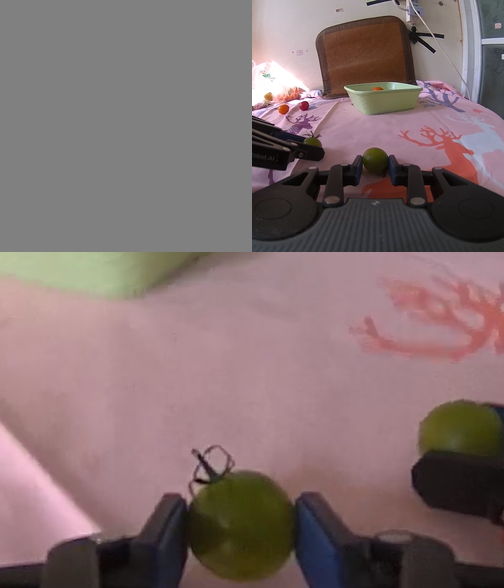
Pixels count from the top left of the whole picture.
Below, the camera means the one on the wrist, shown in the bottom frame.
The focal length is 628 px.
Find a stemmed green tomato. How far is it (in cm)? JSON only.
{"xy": [241, 526], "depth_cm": 13.7}
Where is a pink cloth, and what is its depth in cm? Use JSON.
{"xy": [150, 358], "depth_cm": 24.8}
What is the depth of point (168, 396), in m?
0.229
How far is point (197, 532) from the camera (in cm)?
14.0
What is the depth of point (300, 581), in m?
0.168
